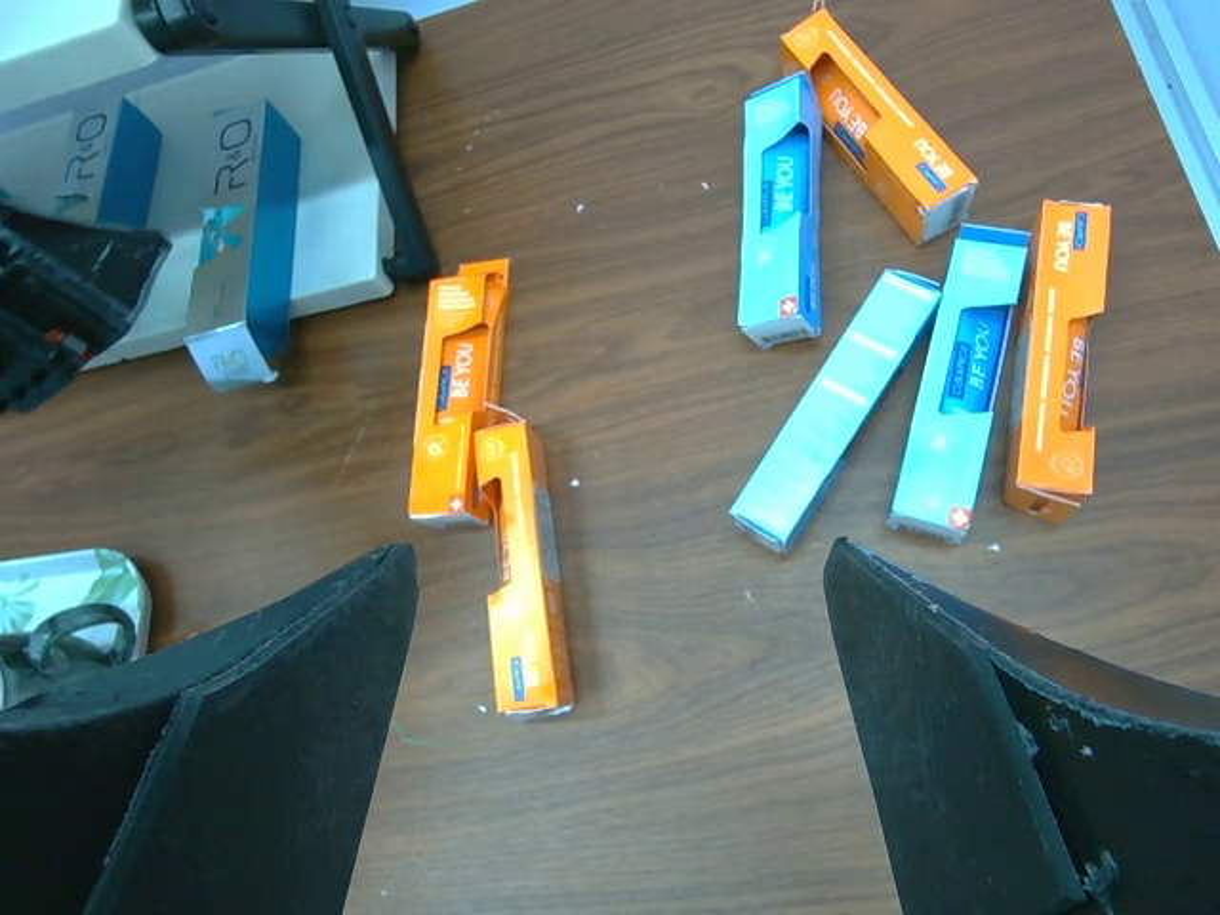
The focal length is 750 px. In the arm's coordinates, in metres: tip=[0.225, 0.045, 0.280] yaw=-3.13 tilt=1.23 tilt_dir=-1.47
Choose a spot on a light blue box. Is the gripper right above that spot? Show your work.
Light blue box: at (782, 496)
Where the gripper would land: (751, 666)
Offset right in the image ≈ 0.024 m
Offset up in the image ≈ 0.080 m
Image right, in the arm's axes = (cos(yaw), sin(yaw)) = (cos(-3.13), sin(-3.13)) = (-1.000, -0.012)
Image up, in the arm's axes = (-sin(yaw), cos(yaw)) = (0.012, -1.000)
Move = offset right × image right + offset up × image up = 0.024 × (-1.000, -0.012) + 0.080 × (0.012, -1.000) = (-0.023, -0.080) m
Target = tip + move = (0.225, 0.045) + (-0.023, -0.080) = (0.202, -0.035) m
Length of the move = √((-0.023)² + (-0.080)²) = 0.083 m
Lined up (within 0.02 m)? 0.083 ≥ 0.02, so no
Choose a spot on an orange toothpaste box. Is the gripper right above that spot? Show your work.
Orange toothpaste box: at (908, 166)
Where the gripper would land: (751, 666)
Offset right in the image ≈ 0.108 m
Offset up in the image ≈ 0.265 m
Image right, in the arm's axes = (cos(yaw), sin(yaw)) = (cos(-3.13), sin(-3.13)) = (-1.000, -0.012)
Image up, in the arm's axes = (-sin(yaw), cos(yaw)) = (0.012, -1.000)
Move = offset right × image right + offset up × image up = 0.108 × (-1.000, -0.012) + 0.265 × (0.012, -1.000) = (-0.105, -0.266) m
Target = tip + move = (0.225, 0.045) + (-0.105, -0.266) = (0.120, -0.221) m
Length of the move = √((-0.105)² + (-0.266)²) = 0.286 m
Lined up (within 0.02 m)? 0.286 ≥ 0.02, so no
